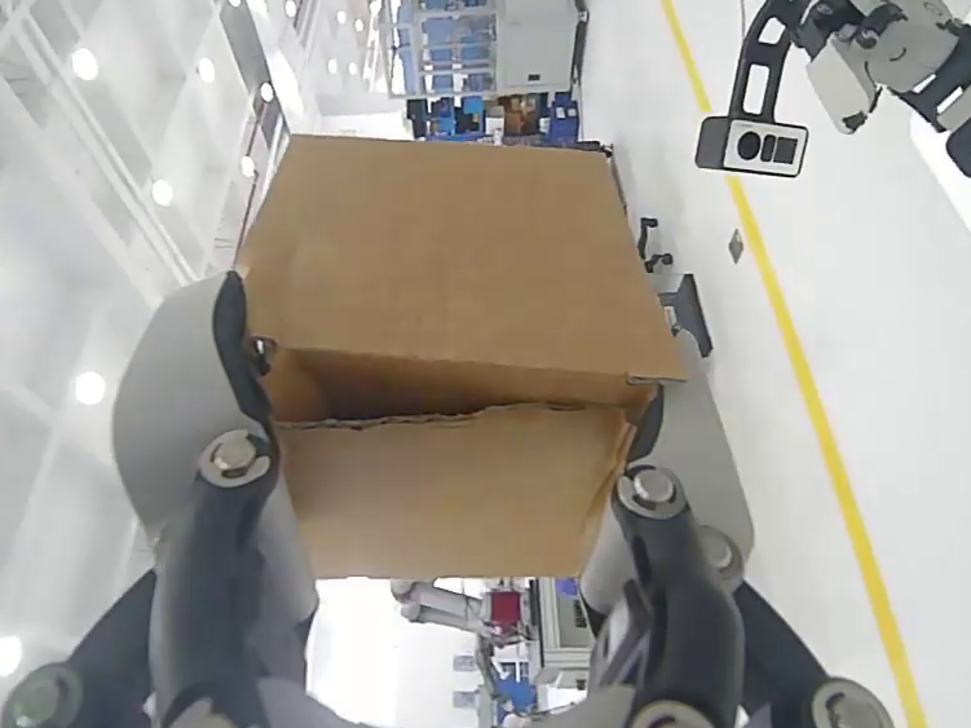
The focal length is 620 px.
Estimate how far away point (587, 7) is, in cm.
581.7
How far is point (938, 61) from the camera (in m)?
0.323
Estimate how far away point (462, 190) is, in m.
0.137
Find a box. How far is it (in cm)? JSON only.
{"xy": [459, 316], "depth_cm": 11.1}
